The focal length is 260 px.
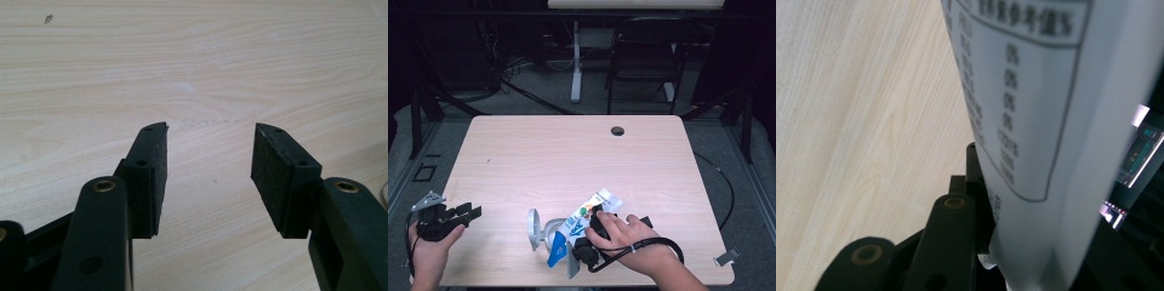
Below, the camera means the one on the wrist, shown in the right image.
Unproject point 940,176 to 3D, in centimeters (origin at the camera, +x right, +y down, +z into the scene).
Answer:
(-4.8, 5.1, 43.4)

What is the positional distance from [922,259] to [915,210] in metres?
0.378

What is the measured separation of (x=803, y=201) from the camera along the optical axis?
224 millimetres

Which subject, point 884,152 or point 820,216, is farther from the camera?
point 884,152

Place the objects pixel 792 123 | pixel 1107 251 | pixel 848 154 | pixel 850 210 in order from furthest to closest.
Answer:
pixel 850 210, pixel 848 154, pixel 792 123, pixel 1107 251

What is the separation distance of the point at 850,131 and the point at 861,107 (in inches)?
0.93

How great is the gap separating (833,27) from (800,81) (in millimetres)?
42

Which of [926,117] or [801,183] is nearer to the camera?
[801,183]

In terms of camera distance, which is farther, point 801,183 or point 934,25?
point 934,25

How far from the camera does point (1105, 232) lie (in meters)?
0.066

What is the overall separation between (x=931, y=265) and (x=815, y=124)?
183 mm

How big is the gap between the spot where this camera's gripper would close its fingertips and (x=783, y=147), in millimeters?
161

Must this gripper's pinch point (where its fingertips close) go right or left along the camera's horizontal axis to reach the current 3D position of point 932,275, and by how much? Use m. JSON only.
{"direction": "left", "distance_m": 0.019}

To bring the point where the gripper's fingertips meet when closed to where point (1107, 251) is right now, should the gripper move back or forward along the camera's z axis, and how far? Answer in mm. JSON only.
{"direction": "back", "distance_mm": 53}

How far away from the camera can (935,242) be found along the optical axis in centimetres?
6.3

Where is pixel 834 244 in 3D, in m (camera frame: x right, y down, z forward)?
(-0.147, 0.107, 0.288)

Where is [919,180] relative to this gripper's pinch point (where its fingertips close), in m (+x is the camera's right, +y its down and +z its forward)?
(-0.083, 0.043, 0.269)

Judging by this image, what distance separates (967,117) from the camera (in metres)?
0.412

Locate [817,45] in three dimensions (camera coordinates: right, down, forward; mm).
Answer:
(-99, -65, 172)

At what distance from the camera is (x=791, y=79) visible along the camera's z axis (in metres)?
0.169

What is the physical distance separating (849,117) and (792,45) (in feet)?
0.235

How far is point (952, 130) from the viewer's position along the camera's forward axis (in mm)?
390

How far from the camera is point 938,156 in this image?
392 mm

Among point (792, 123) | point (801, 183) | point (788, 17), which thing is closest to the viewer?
point (788, 17)

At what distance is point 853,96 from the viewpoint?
0.705 ft

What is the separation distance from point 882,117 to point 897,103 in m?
0.022

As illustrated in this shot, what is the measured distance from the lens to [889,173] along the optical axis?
1.017 feet
